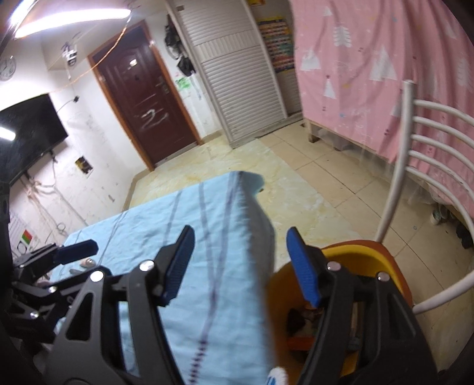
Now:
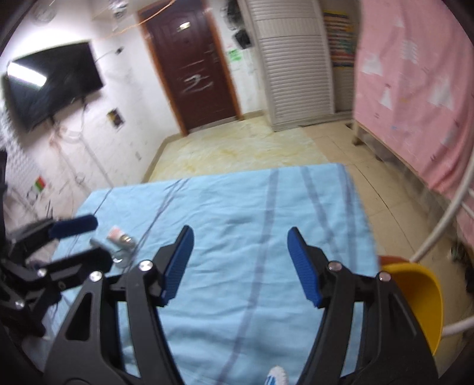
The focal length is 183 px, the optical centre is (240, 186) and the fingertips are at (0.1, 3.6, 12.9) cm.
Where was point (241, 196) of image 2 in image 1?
[155, 216]
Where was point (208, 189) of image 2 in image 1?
[137, 216]
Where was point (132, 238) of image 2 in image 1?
[93, 261]
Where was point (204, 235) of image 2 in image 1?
[133, 248]
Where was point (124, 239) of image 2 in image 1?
[89, 262]
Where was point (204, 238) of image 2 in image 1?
[132, 251]
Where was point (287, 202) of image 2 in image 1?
[182, 214]
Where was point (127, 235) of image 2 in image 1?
[91, 259]
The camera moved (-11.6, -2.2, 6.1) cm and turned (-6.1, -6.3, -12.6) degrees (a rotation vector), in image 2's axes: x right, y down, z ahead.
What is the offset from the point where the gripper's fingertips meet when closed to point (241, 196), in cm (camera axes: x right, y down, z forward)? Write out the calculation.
Same point in image 1: (155, 216)
Lens distortion: too large to triangulate
Depth ≈ 23.8 cm
Right of the camera = (x − centre x) × depth ÷ focal length = (241 − 240) × 23.8 ÷ 183 = 0.1 cm
Down from the camera = (y − centre y) × depth ÷ focal length = (196 − 186) × 23.8 ÷ 183 = 1.3 cm
Offset = (right, down, depth) − fingertips = (0.1, 1.3, 23.8) − (0.1, 3.6, 12.9) = (0.0, -2.3, 10.9) cm
Would the fingertips close on that exact spot? no
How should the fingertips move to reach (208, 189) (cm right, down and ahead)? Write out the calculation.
Same point in image 1: (137, 216)
Lens distortion: too large to triangulate
Depth ≈ 26.3 cm
Right of the camera = (x − centre x) × depth ÷ focal length = (208 − 240) × 26.3 ÷ 183 = -4.6 cm
Down from the camera = (y − centre y) × depth ÷ focal length = (189 − 186) × 26.3 ÷ 183 = 0.4 cm
Offset = (right, down, depth) − fingertips = (-4.6, 0.4, 26.3) − (0.1, 3.6, 12.9) = (-4.7, -3.2, 13.4) cm
Would the fingertips close on that exact spot? no
